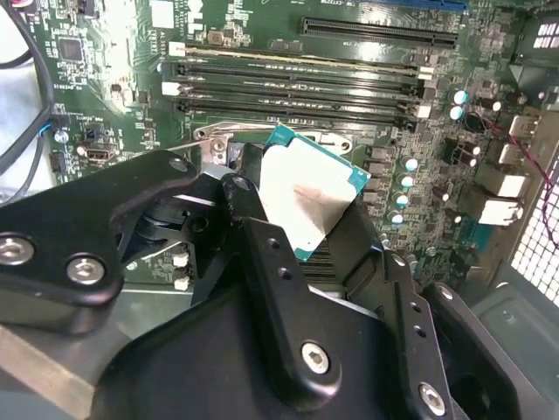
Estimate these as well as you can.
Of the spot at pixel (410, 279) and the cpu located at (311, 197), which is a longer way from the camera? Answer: The cpu located at (311, 197).
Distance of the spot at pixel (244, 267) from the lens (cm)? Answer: 8.3 centimetres.
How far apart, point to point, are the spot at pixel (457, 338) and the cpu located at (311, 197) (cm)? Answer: 7.3 centimetres.
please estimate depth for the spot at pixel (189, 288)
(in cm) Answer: 26.9 centimetres.
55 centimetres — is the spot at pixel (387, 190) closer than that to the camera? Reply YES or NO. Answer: YES.
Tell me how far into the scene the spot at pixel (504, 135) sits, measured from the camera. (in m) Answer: 0.224 metres.
